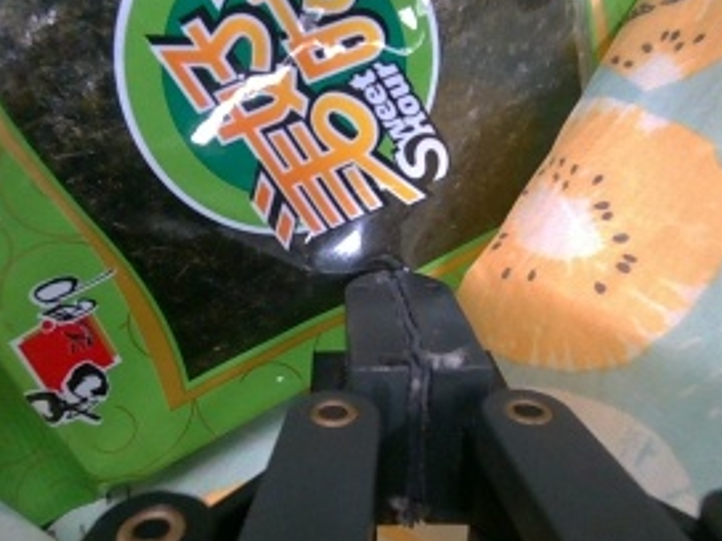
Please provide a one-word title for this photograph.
Gripping
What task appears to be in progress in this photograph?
The gripper appears to be grasping or reaching for a snack package.
Give me the range from the camera to the spot at column 659, row 247.
About 8.6 cm.
in the picture how much farther away the spot at column 548, row 218 is than the spot at column 436, row 377
By about 2.7 cm.
Report the depth value at the spot seen at column 712, row 290.
8.0 cm.
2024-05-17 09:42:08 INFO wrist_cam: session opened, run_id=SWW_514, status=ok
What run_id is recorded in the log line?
SWW_514
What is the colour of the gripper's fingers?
Black or dark grey
